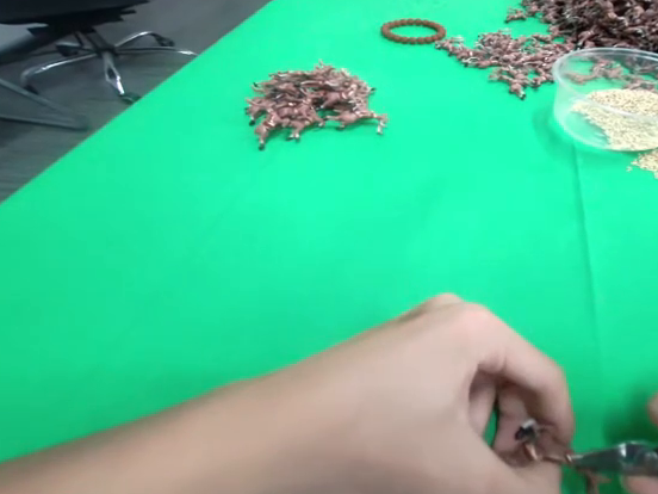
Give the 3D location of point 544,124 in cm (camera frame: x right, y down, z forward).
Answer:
(18.9, -14.4, 28.5)

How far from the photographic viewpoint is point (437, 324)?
155 mm

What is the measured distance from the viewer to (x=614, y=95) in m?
0.264

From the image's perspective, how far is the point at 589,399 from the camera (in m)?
0.180

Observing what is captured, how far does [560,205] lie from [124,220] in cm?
29.8

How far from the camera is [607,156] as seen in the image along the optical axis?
0.826 feet

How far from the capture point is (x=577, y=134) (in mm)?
268

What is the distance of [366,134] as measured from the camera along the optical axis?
31.6 cm

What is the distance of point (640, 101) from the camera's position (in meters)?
0.249

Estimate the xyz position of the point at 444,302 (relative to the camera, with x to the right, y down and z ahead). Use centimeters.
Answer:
(5.1, 3.3, 17.2)

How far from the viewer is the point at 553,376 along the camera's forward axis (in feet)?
0.496

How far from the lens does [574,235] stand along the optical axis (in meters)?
0.223

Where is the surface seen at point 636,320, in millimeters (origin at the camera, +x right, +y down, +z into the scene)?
(168, 59, 187)
